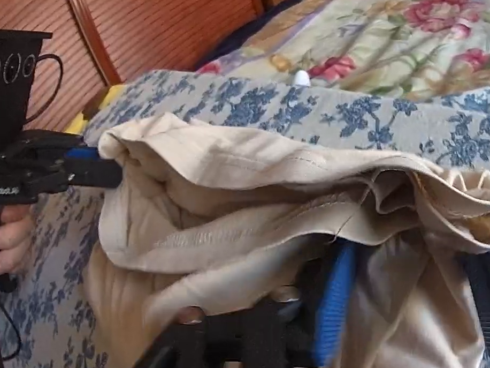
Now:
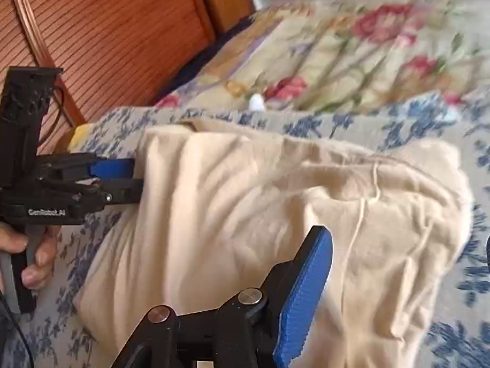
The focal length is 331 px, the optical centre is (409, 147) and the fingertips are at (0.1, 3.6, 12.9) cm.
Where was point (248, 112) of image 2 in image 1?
[296, 86]
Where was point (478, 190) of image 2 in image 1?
out of view
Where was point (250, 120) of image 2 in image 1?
[298, 95]
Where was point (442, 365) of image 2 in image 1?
out of view
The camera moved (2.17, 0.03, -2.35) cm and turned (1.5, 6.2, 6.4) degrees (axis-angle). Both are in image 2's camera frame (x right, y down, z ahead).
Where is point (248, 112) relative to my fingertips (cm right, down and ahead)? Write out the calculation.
In image 1: (296, 86)
Lens distortion: too large to triangulate
Estimated depth ≈ 29.8 cm
Right of the camera ≈ -15.9 cm
Down from the camera ≈ -3.5 cm
From the fingertips = (right, down, depth) − fingertips = (-15.9, -3.5, 29.8) − (0.1, 3.6, 12.9) = (-16.0, -7.1, 16.9) cm
Would closing now pinch that exact spot? no
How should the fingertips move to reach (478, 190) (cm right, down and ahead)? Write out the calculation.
In image 1: out of view, so can't triangulate
Estimated depth ≈ 20.2 cm
Right of the camera = (x − centre x) × depth / focal length = (478 − 409) × 20.2 / 331 = 4.2 cm
Down from the camera = (y − centre y) × depth / focal length = (190 − 147) × 20.2 / 331 = 2.6 cm
From the fingertips = (right, down, depth) − fingertips = (4.2, 2.6, 20.2) − (0.1, 3.6, 12.9) = (4.1, -1.0, 7.3) cm
Would closing now pinch that exact spot? no
